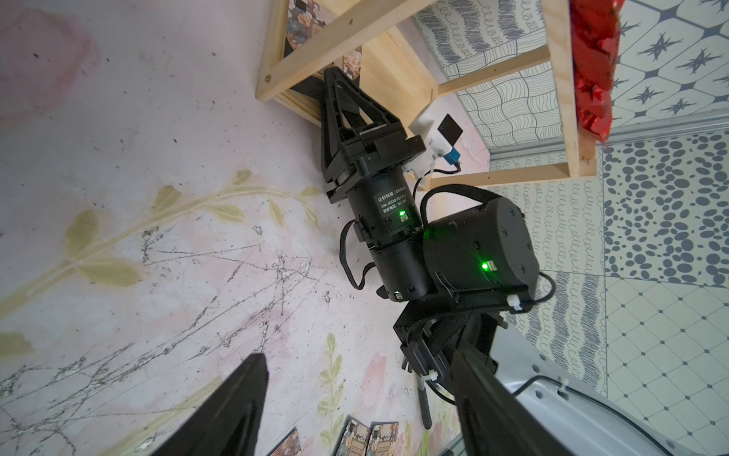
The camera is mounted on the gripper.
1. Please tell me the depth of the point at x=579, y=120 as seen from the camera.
about 271 millimetres
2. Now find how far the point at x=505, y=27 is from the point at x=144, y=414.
about 663 millimetres
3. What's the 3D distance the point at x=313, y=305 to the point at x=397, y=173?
about 158 millimetres
